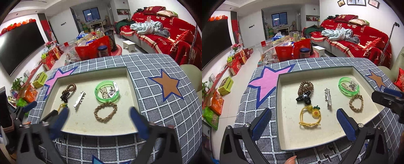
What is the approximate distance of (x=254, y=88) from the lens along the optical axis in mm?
245

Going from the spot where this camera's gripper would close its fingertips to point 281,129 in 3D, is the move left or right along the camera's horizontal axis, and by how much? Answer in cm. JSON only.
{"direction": "left", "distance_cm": 4.6}

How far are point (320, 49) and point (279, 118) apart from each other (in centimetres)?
164.7

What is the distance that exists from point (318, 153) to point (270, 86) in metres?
0.237

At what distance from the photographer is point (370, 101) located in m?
0.183

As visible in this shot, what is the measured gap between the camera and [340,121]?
0.091m

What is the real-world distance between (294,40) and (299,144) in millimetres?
1089

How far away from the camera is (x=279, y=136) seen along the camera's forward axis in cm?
11.2

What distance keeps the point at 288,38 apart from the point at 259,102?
2.942 feet

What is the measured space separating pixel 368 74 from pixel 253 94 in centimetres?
50.8

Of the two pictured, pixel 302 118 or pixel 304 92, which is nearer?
pixel 302 118

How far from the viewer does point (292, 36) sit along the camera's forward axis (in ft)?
3.097

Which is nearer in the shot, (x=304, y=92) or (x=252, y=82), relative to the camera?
(x=304, y=92)

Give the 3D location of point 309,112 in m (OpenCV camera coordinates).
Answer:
(0.014, 0.061, 0.178)

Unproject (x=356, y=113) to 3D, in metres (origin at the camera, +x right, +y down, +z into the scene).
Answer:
(0.137, 0.071, 0.162)

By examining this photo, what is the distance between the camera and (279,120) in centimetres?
14.8

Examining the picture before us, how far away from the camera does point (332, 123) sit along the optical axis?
15.4 cm

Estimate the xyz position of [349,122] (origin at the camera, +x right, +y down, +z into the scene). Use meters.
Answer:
(0.051, 0.041, 0.070)

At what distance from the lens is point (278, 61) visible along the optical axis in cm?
68.0

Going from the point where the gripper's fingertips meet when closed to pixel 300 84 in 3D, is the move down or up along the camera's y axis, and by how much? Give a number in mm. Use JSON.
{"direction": "up", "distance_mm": 43}

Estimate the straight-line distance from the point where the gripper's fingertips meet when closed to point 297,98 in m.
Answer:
0.068

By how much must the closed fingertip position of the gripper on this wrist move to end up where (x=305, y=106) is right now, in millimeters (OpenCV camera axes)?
(5, 13, 50)

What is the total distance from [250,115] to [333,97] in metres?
0.240

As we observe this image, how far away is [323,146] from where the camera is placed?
0.396 ft

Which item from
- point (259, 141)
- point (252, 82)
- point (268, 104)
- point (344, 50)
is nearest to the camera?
point (259, 141)

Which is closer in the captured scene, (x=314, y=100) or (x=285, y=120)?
(x=285, y=120)

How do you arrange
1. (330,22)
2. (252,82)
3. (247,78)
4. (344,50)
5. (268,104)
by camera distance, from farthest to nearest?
(330,22)
(247,78)
(344,50)
(252,82)
(268,104)
